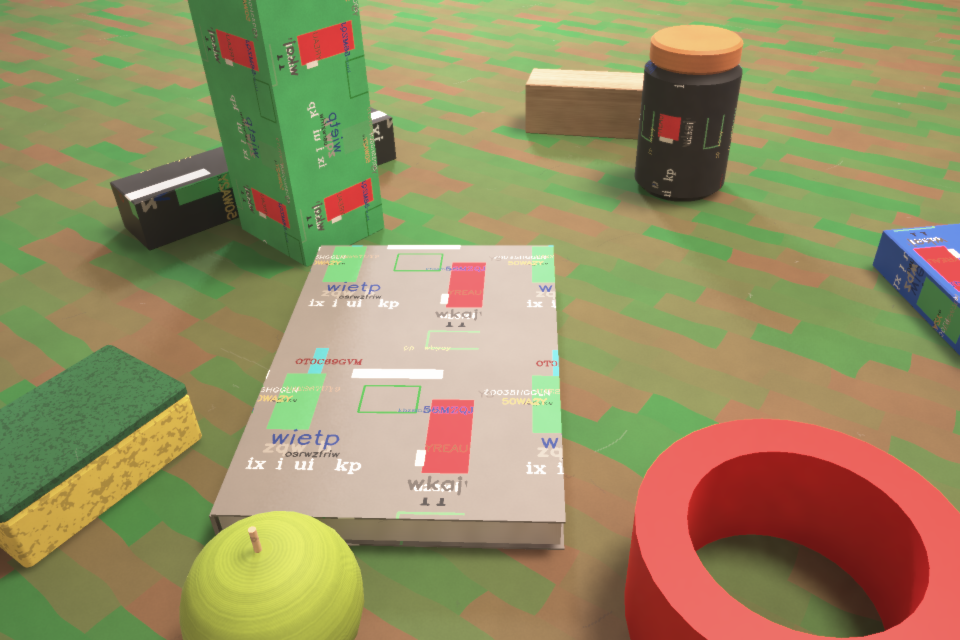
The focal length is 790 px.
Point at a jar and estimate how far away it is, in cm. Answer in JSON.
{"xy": [688, 111], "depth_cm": 50.9}
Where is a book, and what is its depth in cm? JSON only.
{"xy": [413, 402], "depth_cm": 36.8}
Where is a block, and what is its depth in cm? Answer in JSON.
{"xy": [583, 103], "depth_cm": 63.1}
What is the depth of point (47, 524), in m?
0.319
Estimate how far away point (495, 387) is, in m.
0.375
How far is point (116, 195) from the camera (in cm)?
52.7
